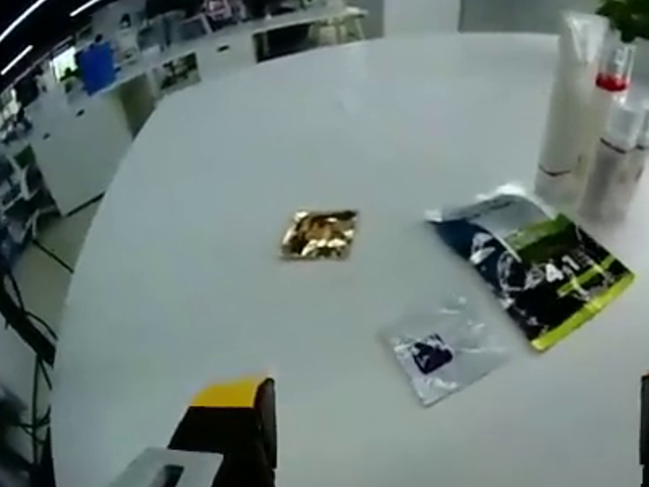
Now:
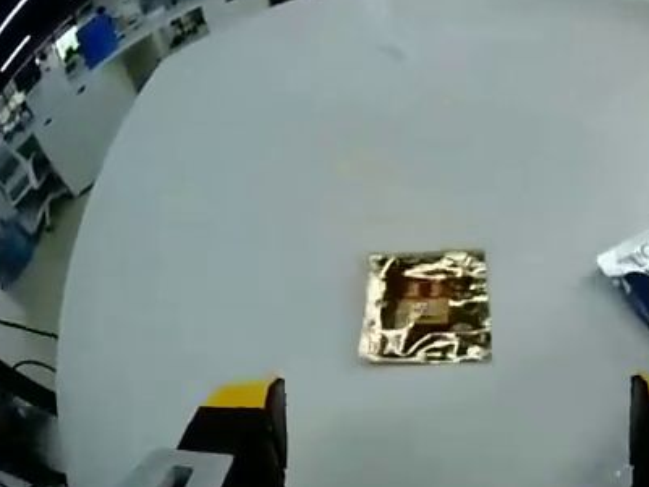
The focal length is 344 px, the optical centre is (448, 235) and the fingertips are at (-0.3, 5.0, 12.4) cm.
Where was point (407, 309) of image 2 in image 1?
[310, 235]
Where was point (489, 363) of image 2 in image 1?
[347, 259]
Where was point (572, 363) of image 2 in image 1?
[395, 263]
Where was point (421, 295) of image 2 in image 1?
[319, 228]
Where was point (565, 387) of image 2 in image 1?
[388, 273]
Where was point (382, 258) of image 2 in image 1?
[301, 213]
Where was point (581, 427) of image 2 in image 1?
[388, 291]
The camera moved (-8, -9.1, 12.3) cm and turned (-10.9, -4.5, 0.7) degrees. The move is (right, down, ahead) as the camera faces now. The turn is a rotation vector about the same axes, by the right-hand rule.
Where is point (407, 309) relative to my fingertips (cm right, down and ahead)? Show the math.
In image 1: (310, 235)
Lens distortion: small
Without the rotation = (310, 235) rotated by (10.9, 4.5, -0.7) degrees = (338, 171)
Disparity in y = 171 − 309 = -138 px
Pixels from centre = 171 − 235 = -64 px
Depth = (focal length × move down − pixels from centre × move ahead) / disparity = (344 × (-9.1) − (-64) × 12.3) / (-138) = (-3130.4 − (-787.2)) / (-138) = -2343.2 / (-138) = 17.0 cm
Right of the camera ≈ -2.1 cm
Down from the camera ≈ 3.8 cm
Offset = (right, down, depth) − fingertips = (-2.1, 3.8, 17.0) − (-0.3, 5.0, 12.4) = (-1.8, -1.2, 4.6) cm
Between the fingers? no
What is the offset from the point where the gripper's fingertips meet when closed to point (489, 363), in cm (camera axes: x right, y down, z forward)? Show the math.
In image 1: (347, 259)
Lens distortion: small
Without the rotation = (347, 259) rotated by (10.9, 4.5, -0.7) degrees = (375, 195)
Disparity in y = 195 − 363 = -168 px
Pixels from centre = 195 − 235 = -40 px
Depth = (focal length × move down − pixels from centre × move ahead) / disparity = (344 × (-9.1) − (-40) × 12.3) / (-168) = (-3130.4 − (-492)) / (-168) = -2638.4 / (-168) = 15.7 cm
Right of the camera ≈ 2.0 cm
Down from the camera ≈ 6.2 cm
Offset = (right, down, depth) − fingertips = (2.0, 6.2, 15.7) − (-0.3, 5.0, 12.4) = (2.3, 1.2, 3.3) cm
Between the fingers? no
